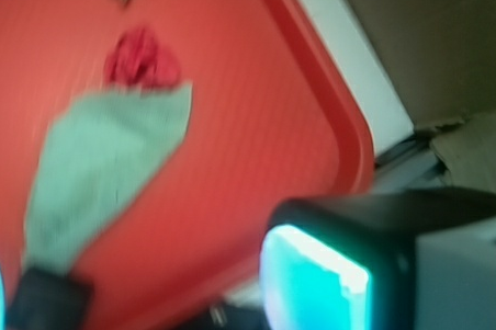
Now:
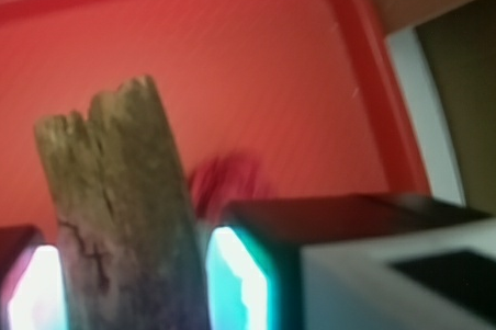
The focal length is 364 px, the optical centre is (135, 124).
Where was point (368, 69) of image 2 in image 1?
out of view
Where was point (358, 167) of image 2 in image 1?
[257, 28]
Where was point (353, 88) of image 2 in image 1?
out of view
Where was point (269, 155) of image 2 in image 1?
[177, 32]
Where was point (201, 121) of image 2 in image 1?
[115, 16]
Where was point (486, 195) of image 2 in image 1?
[382, 27]
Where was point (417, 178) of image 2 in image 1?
[304, 21]
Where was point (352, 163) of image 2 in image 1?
[252, 26]
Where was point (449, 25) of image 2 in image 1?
out of view
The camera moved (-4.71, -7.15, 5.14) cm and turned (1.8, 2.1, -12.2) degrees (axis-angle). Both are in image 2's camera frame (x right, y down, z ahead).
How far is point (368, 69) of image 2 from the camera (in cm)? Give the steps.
Same point in image 1: out of view, so can't triangulate
Depth by eye ≈ 22.0 cm
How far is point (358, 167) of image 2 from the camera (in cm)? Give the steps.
Same point in image 1: (257, 28)
Lens distortion: too large to triangulate
Depth by eye ≈ 22.5 cm
